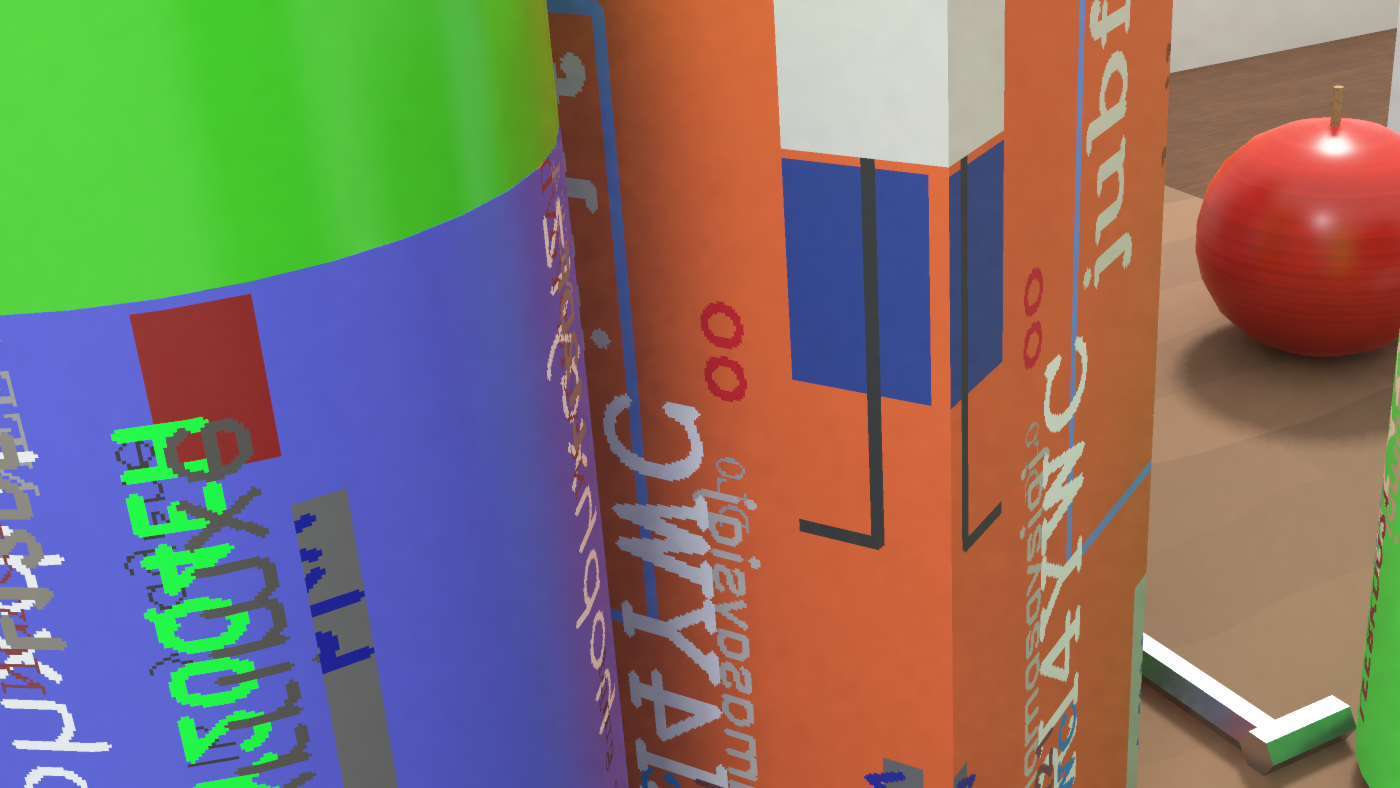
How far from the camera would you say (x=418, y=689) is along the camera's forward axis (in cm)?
15.2

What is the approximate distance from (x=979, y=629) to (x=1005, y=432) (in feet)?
0.08

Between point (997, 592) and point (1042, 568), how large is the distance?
0.01 m

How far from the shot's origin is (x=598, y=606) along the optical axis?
17.7 cm

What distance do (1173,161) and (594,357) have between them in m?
2.95

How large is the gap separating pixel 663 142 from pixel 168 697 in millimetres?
80

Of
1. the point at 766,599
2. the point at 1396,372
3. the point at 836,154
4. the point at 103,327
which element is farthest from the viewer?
the point at 1396,372

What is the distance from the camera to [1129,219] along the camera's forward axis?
0.22 m

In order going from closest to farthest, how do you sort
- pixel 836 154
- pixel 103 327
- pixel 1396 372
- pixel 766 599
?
pixel 103 327 < pixel 836 154 < pixel 766 599 < pixel 1396 372

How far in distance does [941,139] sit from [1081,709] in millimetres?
103

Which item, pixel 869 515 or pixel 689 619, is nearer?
pixel 869 515

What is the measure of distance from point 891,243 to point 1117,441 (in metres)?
0.07

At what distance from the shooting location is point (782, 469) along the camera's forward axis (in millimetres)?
197

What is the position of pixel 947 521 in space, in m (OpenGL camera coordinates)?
(0.027, -0.014, -0.187)

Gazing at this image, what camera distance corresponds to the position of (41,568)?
138mm

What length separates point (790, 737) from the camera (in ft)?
0.70

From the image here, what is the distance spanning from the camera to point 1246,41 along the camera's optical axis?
141.42 inches

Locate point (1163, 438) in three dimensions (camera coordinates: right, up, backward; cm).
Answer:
(11.5, -1.1, -42.6)

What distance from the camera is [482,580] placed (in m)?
0.15

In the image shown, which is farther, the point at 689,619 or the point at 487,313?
the point at 689,619

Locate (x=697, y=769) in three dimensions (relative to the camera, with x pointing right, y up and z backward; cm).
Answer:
(0.0, -4.9, -22.4)

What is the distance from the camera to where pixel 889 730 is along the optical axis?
20.4 centimetres
